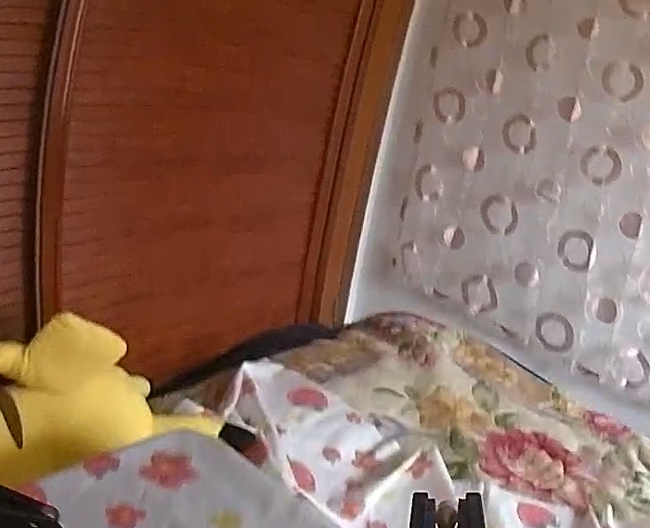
In this image, is the point at <142, 269> over 60 in away from the camera?
Answer: No
is the point at <513, 319> closer than 40 in to the camera
Answer: No
depth of the point at <27, 457>
Answer in a sentence.
Answer: The point at <27, 457> lies at roughly 25.5 in from the camera.
Camera-to-point at <220, 336> range? Answer in a sentence.
Answer: The camera is separated from the point at <220, 336> by 49.6 in.
Tell me how far into the scene the point at <162, 343> sits, measured from the camera. Answer in a sentence.
Answer: The distance from the camera to the point at <162, 343> is 44.4 in.
